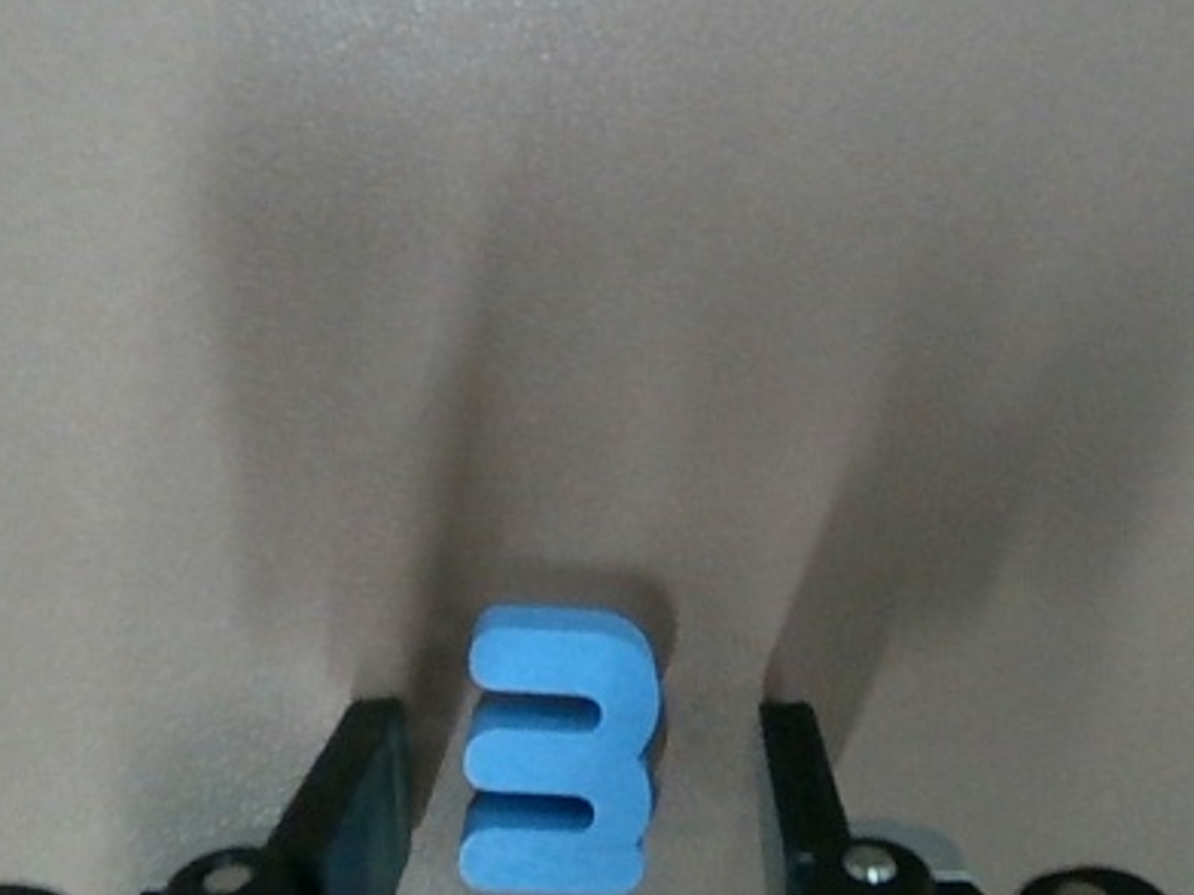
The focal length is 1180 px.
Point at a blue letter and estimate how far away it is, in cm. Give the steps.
Location: (571, 707)
Opposite edges: (553, 893), (569, 610)
Apparent size = √((569 - 553)² + (893 - 610)²) = 283 px
Real size ≈ 3.8 cm
Distance from the camera = focal length × real size / apparent size = 1180 × 3.8 / 283 = 15.8 cm
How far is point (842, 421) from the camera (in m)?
0.15
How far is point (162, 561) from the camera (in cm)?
14.9
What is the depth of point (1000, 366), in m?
0.15
